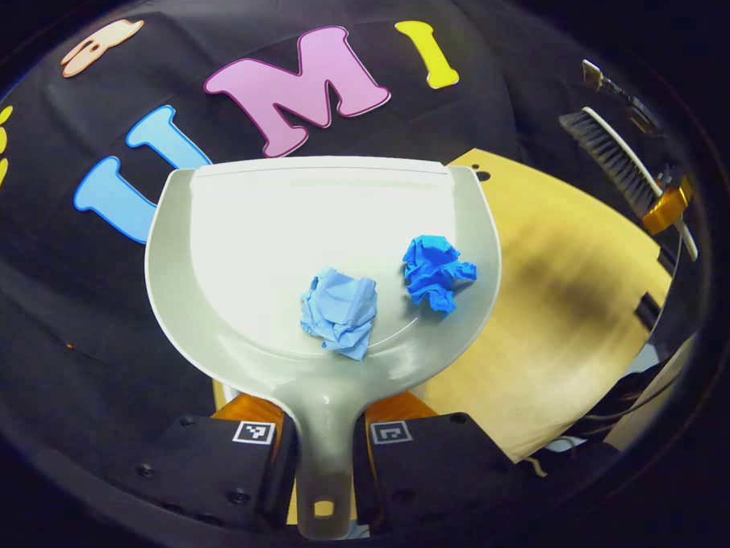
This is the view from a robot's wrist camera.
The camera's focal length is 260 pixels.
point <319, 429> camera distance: 0.087 metres.
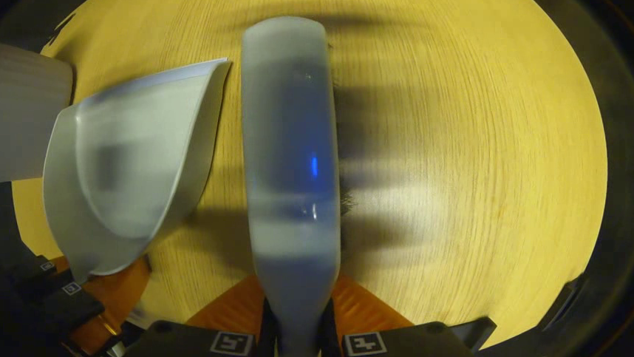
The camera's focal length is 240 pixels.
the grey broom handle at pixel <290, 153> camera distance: 0.078 metres.
